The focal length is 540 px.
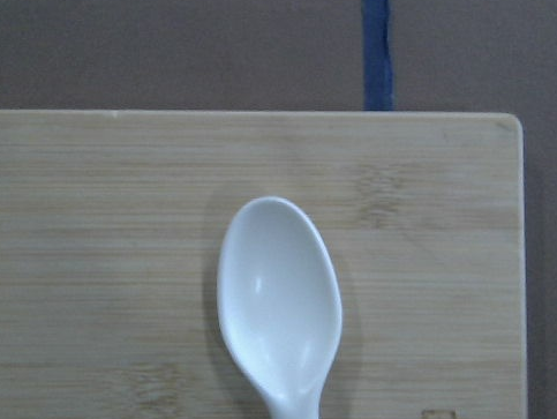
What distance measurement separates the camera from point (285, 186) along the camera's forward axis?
15.9 centimetres

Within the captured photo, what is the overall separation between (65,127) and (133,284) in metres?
0.050

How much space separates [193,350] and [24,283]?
0.053m

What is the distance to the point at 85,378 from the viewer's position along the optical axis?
15.3 centimetres

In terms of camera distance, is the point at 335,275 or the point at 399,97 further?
the point at 399,97

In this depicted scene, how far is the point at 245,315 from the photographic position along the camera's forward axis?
0.147 m

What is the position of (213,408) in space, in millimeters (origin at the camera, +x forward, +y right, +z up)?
(153, -19, -57)

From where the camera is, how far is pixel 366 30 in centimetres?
17.9

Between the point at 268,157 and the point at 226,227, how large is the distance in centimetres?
2.4

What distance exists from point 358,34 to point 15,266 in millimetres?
129

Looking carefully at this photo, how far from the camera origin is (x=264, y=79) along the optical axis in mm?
176

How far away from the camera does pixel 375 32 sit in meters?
0.180

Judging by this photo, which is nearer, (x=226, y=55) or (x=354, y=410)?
(x=354, y=410)

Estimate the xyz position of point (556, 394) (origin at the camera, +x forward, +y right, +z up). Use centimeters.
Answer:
(17.1, 8.9, -5.9)

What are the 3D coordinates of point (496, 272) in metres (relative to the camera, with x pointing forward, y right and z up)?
(0.159, 0.064, -0.019)

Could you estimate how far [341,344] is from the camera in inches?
6.13

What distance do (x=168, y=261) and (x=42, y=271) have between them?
0.121 ft

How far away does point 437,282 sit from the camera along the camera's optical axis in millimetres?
158

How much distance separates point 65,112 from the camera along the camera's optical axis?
15.8 centimetres

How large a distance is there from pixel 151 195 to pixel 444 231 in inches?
3.43
